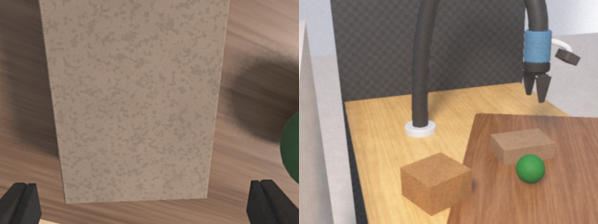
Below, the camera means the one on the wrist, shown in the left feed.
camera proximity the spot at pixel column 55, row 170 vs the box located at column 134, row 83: box located at column 134, row 83
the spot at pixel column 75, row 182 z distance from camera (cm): 24
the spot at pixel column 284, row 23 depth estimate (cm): 24
